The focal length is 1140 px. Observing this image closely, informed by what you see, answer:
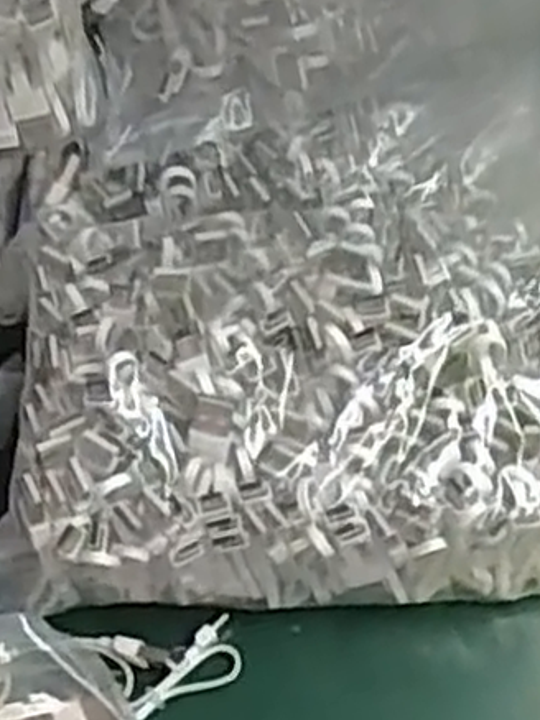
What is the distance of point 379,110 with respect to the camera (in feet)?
1.419

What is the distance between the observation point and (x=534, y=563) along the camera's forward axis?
399mm

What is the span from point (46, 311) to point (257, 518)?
10.5cm

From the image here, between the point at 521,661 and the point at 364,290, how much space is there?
163 mm

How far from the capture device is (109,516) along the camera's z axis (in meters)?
0.368

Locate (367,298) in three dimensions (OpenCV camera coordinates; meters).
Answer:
(0.034, -0.021, 0.392)

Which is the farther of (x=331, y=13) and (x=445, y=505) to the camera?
(x=331, y=13)

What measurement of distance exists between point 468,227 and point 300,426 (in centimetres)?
10.2

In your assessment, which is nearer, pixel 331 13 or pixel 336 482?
pixel 336 482

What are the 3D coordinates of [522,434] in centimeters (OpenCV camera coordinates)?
(8.3, 2.5, 37.1)

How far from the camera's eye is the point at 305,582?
40.6 cm

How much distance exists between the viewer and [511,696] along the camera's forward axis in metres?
0.442

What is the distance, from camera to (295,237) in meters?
0.409

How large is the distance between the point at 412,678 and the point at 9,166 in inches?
9.97

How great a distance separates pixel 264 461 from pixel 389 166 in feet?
0.434

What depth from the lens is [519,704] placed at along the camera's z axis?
441 millimetres

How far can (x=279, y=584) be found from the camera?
402 mm

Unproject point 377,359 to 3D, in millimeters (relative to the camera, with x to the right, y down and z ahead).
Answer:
(36, 0, 376)

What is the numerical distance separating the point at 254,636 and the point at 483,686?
9.5 cm

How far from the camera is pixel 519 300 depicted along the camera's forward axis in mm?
388
